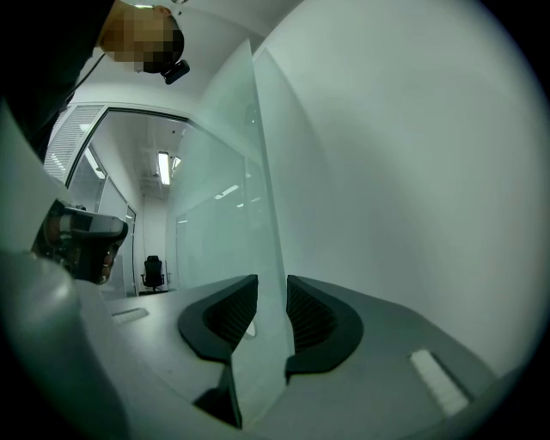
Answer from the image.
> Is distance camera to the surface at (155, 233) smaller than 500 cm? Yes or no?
Yes.
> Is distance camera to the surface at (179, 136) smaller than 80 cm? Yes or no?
No.
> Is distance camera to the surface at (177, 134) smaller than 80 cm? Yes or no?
No.
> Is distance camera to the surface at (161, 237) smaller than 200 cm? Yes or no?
No.
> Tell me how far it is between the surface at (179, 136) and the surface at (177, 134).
Approximately 5.0 cm.
